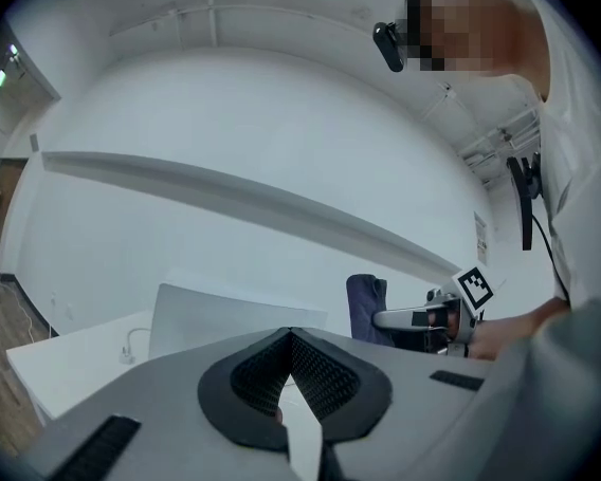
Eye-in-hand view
pixel 343,154 depth (from camera):
36 inches
depth to pixel 383,218:
35 inches
pixel 431,261 depth (from camera):
44 inches
